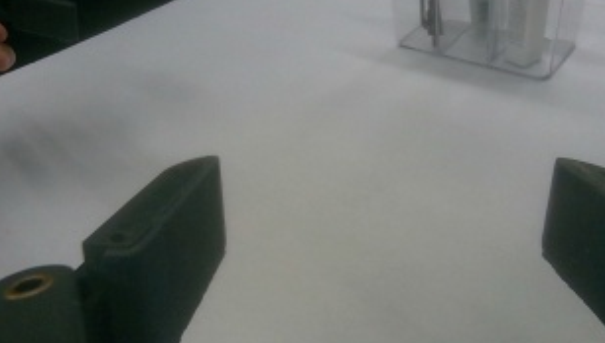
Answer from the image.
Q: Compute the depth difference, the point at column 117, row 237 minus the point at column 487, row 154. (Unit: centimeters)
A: approximately -17.0 cm
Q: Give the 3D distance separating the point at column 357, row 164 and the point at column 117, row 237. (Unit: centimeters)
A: approximately 20.1 cm
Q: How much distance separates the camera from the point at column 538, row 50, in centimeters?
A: approximately 26.5 cm
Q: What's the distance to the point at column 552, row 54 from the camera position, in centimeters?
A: approximately 26.2 cm
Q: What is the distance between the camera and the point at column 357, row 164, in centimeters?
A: approximately 26.0 cm
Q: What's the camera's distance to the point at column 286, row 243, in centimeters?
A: approximately 22.8 cm
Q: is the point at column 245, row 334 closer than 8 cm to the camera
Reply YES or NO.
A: NO
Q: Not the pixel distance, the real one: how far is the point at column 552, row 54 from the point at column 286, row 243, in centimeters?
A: approximately 20.8 cm
